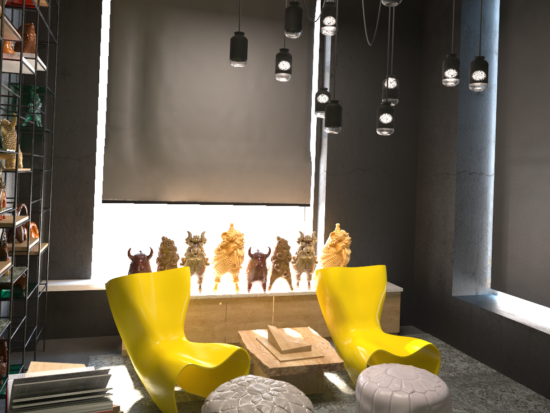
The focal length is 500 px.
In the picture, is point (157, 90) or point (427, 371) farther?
point (157, 90)

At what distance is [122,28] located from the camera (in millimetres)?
4769

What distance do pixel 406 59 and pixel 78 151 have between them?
142 inches

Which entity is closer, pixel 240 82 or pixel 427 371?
pixel 427 371

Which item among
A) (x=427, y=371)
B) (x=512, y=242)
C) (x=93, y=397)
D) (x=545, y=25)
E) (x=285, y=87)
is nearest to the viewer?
(x=93, y=397)

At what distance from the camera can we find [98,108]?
489 centimetres

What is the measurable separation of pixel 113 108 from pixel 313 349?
116 inches

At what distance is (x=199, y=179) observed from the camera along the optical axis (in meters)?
5.09

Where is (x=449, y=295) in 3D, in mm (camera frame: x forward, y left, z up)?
(5069, -1748, -885)

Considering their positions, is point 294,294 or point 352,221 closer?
point 294,294

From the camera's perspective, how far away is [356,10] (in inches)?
206

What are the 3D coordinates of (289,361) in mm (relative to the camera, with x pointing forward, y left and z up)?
(3665, -100, -1109)

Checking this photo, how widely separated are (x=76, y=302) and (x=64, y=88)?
2061 millimetres

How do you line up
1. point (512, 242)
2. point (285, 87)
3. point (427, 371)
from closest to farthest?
1. point (427, 371)
2. point (512, 242)
3. point (285, 87)

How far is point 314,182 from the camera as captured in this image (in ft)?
18.0

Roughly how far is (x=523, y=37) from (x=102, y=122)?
4.23 metres

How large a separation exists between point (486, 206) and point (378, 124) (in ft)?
7.29

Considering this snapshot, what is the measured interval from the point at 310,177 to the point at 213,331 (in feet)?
6.32

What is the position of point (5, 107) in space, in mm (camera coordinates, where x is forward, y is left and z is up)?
(3719, 2056, 753)

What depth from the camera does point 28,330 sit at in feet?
14.7

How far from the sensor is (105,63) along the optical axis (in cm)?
501

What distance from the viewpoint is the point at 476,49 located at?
194 inches

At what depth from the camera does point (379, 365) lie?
11.5ft
